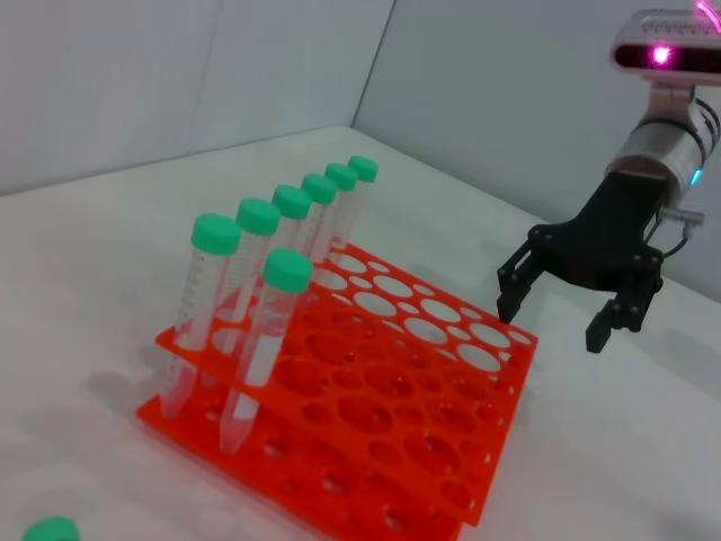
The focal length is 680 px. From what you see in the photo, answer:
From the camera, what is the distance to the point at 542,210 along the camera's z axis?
0.906 meters

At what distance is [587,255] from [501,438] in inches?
6.35

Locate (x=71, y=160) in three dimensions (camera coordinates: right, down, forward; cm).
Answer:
(-21.5, -8.7, 53.0)

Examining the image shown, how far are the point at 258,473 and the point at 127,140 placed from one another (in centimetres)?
34.9

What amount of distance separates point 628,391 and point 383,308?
0.232 meters

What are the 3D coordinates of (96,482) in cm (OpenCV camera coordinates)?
(-11.3, 9.2, 30.4)

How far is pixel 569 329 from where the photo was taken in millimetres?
626

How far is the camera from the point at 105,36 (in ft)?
1.632

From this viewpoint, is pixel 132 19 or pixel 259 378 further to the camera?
pixel 132 19

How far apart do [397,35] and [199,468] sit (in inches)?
28.50

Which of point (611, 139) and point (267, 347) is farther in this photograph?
point (611, 139)

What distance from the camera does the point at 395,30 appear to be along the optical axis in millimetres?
912

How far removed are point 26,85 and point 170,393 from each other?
0.256m

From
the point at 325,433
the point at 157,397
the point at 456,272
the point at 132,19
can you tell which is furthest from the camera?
the point at 456,272

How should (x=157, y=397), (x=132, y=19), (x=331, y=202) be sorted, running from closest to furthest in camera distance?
(x=157, y=397)
(x=331, y=202)
(x=132, y=19)

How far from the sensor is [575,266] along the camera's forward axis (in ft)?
1.496

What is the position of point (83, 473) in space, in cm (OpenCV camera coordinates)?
(-11.9, 8.8, 30.6)

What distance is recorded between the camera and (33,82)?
46.3 centimetres

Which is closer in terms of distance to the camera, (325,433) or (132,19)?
(325,433)

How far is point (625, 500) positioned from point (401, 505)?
17.4 cm

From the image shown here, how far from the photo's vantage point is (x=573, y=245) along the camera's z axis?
0.459 meters

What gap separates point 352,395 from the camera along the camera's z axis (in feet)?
1.094

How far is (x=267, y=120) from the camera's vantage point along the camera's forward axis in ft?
2.495
